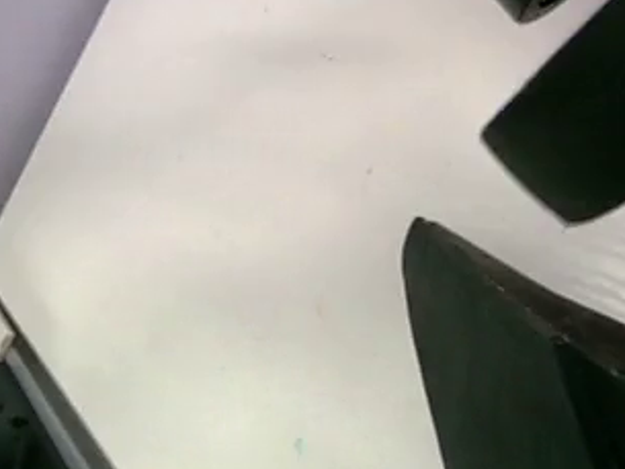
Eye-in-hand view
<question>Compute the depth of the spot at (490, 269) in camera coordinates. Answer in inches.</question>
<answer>4.8 inches</answer>
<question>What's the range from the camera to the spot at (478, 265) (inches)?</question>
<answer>4.8 inches</answer>
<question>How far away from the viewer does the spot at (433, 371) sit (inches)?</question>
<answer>5.5 inches</answer>
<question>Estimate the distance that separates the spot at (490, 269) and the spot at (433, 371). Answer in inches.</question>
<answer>1.0 inches</answer>
